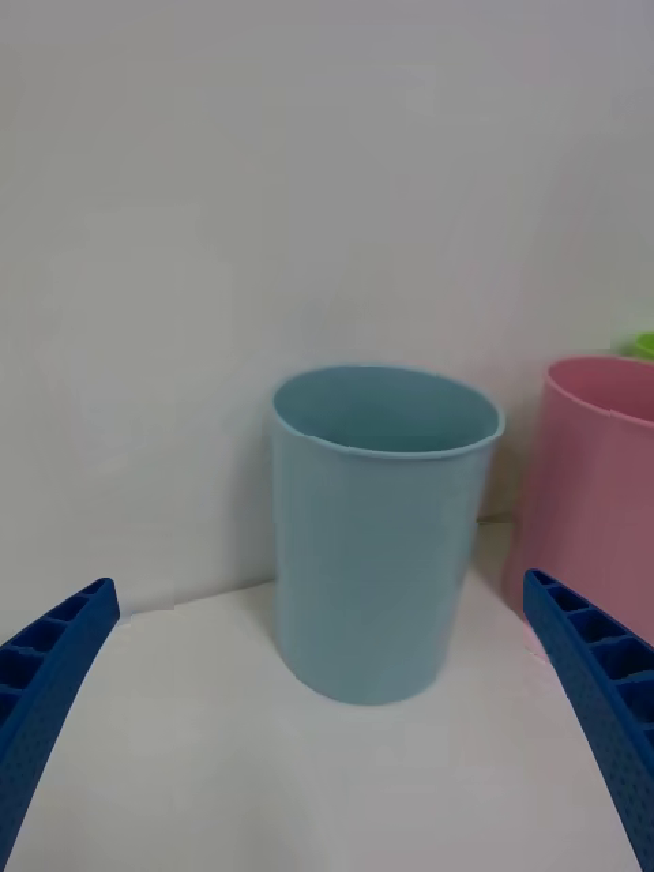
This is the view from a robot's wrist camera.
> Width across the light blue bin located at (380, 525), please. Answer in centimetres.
14.6 cm
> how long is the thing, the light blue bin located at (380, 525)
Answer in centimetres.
26.9 cm
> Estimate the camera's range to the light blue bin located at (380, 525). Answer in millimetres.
335 mm
